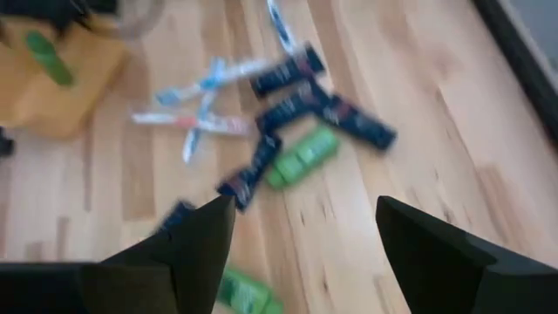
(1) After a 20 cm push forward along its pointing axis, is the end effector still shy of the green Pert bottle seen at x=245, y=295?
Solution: No.
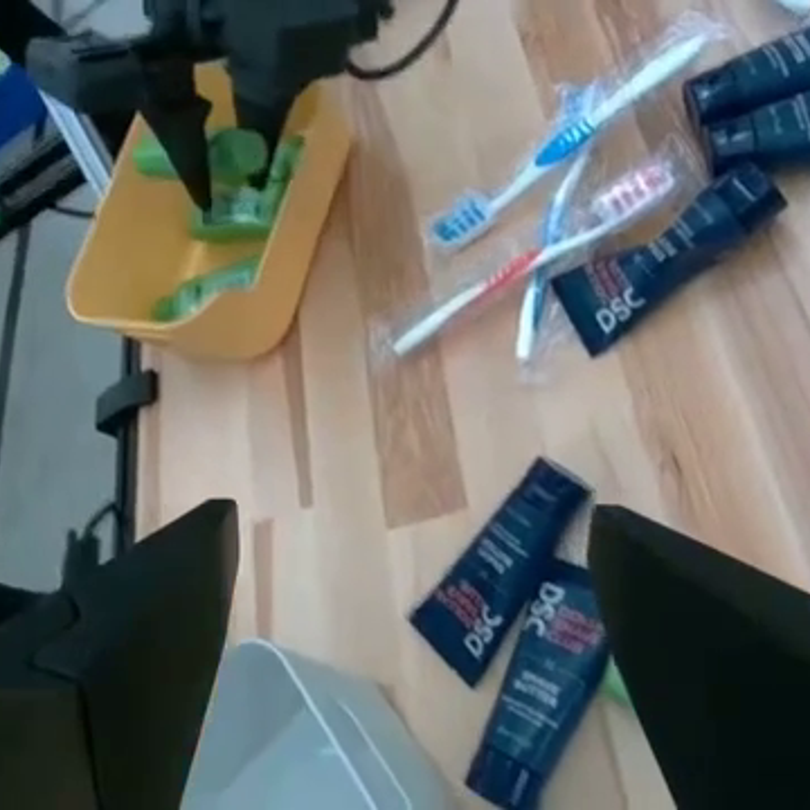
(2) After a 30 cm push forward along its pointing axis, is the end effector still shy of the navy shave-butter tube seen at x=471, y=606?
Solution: No.
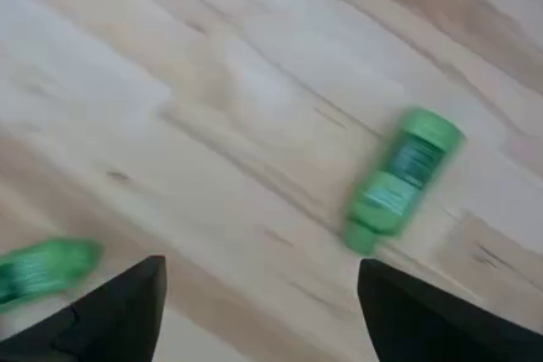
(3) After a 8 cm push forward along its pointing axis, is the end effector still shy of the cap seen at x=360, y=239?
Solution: Yes.
